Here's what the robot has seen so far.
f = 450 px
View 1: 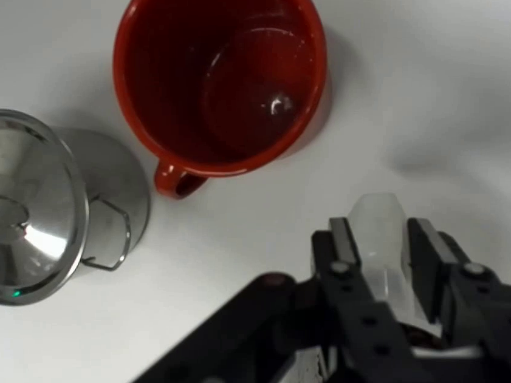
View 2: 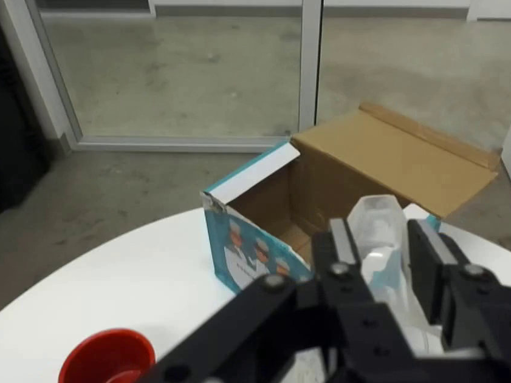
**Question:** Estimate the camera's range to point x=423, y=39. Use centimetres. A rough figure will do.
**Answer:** 301 cm

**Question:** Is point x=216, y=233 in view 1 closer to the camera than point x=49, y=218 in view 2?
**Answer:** yes

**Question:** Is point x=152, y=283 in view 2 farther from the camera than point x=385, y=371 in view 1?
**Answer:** yes

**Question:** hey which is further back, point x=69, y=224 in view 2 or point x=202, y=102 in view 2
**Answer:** point x=202, y=102 in view 2

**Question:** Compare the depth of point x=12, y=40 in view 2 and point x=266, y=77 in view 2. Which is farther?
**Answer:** point x=266, y=77 in view 2

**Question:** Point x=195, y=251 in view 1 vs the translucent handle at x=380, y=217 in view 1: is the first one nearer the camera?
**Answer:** no

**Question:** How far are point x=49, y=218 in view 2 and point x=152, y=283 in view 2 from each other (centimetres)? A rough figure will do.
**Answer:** 149 cm

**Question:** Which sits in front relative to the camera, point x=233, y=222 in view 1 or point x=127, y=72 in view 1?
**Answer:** point x=127, y=72 in view 1

